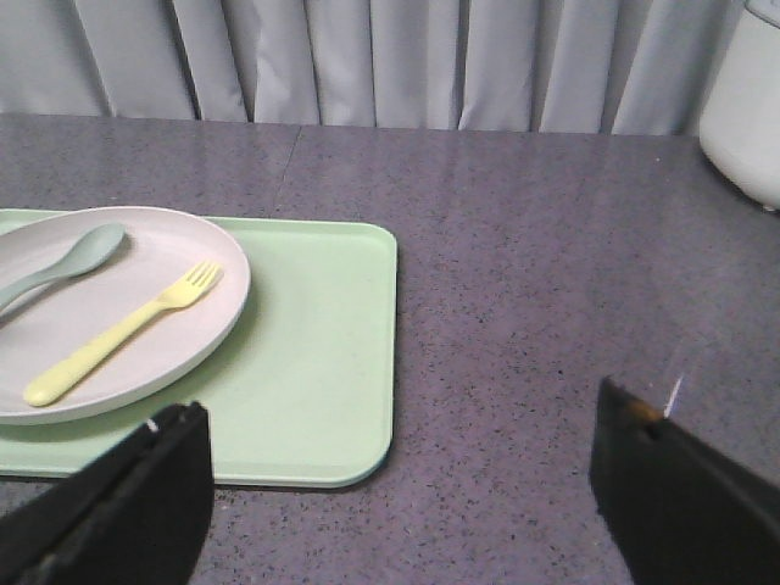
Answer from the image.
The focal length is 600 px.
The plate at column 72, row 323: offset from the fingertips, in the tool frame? left 23.0cm; down 11.1cm; forward 29.5cm
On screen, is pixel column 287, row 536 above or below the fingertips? below
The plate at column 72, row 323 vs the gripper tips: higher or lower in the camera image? higher
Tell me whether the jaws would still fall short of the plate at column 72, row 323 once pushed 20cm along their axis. yep
